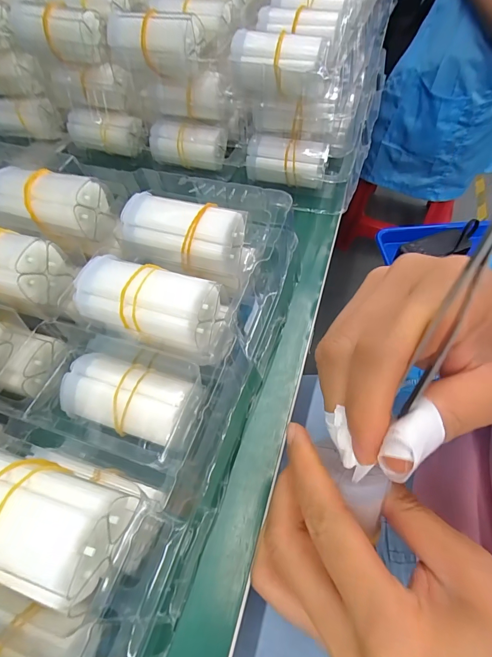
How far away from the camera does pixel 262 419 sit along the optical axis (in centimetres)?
20.0

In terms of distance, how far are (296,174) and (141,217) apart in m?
0.156

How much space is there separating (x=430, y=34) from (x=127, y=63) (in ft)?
2.857

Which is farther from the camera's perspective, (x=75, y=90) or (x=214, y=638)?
(x=75, y=90)

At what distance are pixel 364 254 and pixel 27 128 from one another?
3.523 ft

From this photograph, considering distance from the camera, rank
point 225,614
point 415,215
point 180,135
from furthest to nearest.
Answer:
1. point 415,215
2. point 180,135
3. point 225,614

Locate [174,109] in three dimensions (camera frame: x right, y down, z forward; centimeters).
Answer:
(-6.3, -19.3, 31.1)

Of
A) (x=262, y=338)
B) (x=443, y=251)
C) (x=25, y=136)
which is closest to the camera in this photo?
(x=262, y=338)

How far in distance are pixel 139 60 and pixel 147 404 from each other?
0.270 meters

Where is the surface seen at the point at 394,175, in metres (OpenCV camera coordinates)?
(0.423, -0.431, 0.968)

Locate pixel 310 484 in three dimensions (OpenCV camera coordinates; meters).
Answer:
(0.026, 0.063, 0.134)

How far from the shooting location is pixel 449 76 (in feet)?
2.545

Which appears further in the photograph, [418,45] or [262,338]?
[418,45]

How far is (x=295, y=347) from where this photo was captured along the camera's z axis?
226 mm

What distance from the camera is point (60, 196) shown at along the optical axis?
0.682ft

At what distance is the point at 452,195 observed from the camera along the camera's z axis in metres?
0.989

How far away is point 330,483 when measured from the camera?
134 millimetres

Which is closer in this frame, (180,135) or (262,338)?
(262,338)

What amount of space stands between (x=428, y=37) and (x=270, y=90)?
838 millimetres

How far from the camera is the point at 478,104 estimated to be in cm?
78.8

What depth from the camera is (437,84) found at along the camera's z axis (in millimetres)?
791

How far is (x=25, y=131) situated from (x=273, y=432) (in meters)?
0.391

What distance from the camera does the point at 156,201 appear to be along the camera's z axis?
20.2 cm
